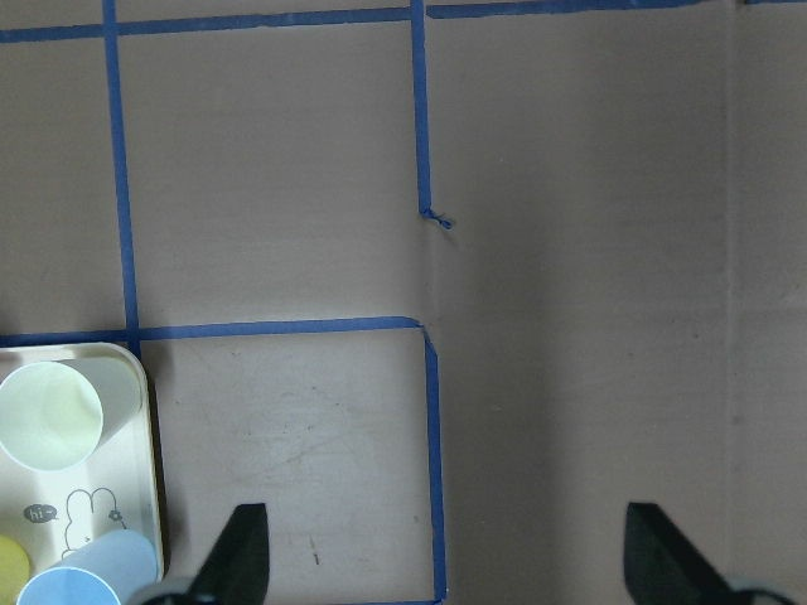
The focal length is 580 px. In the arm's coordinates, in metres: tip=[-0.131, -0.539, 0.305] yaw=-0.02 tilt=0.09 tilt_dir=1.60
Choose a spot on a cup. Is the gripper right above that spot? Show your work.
Cup: at (63, 409)
Spot straight below the gripper: (427, 366)
Gap right in the image ~ -0.298 m
Gap up in the image ~ -0.030 m
Image right, in the arm's axes = (cos(yaw), sin(yaw)) = (cos(-0.02), sin(-0.02)) = (1.000, -0.020)
Image up, in the arm's axes = (-sin(yaw), cos(yaw)) = (0.020, 1.000)
Move = gap right * image right + gap up * image up = -0.298 * (1.000, -0.020) + (-0.030) * (0.020, 1.000) = (-0.299, -0.024) m
Goal = tip + move = (-0.131, -0.539) + (-0.299, -0.024) = (-0.430, -0.563) m
Length of the move = sqrt((-0.299)**2 + (-0.024)**2) = 0.300 m
Lined up (within 0.02 m)? 0.300 >= 0.02, so no
